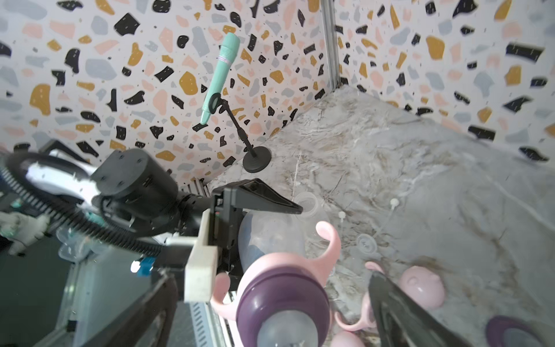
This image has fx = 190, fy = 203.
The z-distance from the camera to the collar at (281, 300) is 117 mm.
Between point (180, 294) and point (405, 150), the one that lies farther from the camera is point (405, 150).
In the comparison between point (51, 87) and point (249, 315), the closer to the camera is point (249, 315).
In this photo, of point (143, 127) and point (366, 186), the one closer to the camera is point (366, 186).
